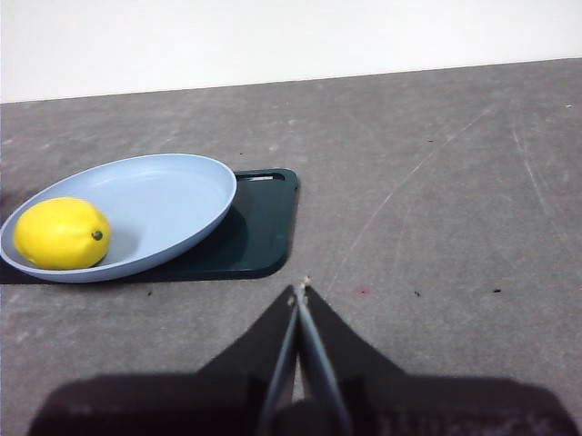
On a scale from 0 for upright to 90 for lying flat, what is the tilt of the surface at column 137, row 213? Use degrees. 89°.
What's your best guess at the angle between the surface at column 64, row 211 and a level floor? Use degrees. 12°.
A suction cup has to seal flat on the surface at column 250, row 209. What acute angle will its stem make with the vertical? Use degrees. 1°.
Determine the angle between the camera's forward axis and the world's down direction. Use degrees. 56°.
